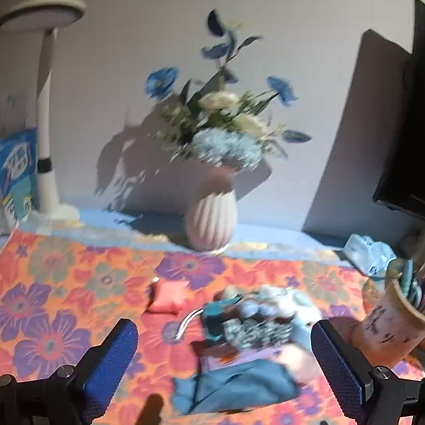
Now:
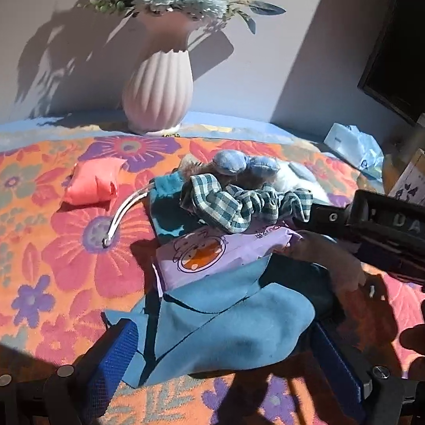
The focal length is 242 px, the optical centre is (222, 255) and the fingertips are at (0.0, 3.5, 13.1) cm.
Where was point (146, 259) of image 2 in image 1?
[197, 354]
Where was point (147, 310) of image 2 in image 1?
[195, 379]
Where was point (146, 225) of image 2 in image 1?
[200, 331]
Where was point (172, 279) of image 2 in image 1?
[210, 367]
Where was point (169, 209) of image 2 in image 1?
[215, 323]
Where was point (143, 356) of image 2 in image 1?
[191, 401]
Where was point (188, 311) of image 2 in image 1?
[215, 381]
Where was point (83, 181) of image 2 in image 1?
[162, 300]
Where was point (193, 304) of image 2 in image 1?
[218, 378]
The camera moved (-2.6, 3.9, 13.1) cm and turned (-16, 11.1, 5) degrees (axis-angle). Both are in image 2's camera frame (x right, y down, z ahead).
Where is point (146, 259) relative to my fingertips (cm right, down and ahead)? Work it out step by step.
In image 1: (197, 354)
Lens distortion: too large to triangulate
Depth ≈ 15.6 cm
Right of the camera ≈ -5.1 cm
Down from the camera ≈ 0.3 cm
Offset = (right, down, depth) − fingertips = (-5.1, 0.3, 15.6) − (0.0, 3.5, 13.1) = (-5.1, -3.2, 2.5) cm
Would the fingertips close on that exact spot? no
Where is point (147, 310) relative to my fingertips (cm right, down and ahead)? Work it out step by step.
In image 1: (195, 379)
Lens distortion: too large to triangulate
Depth ≈ 13.1 cm
Right of the camera ≈ -4.3 cm
Down from the camera ≈ 3.1 cm
Offset = (right, down, depth) − fingertips = (-4.3, 3.1, 13.1) − (0.0, 3.5, 13.1) = (-4.3, -0.4, 0.0) cm
Would the fingertips close on that exact spot? maybe
